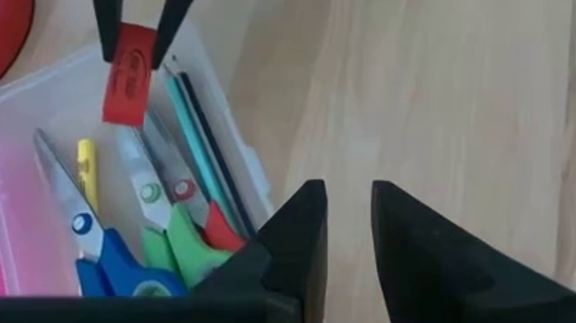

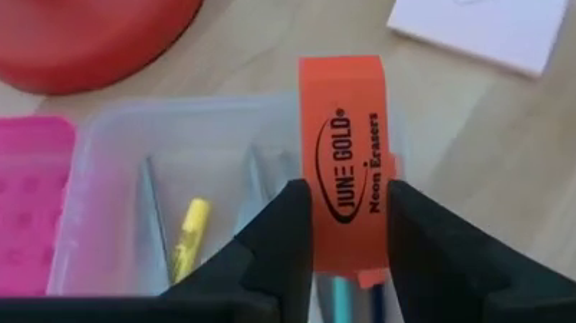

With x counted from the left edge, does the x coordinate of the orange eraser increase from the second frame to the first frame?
no

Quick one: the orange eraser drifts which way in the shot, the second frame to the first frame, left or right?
left

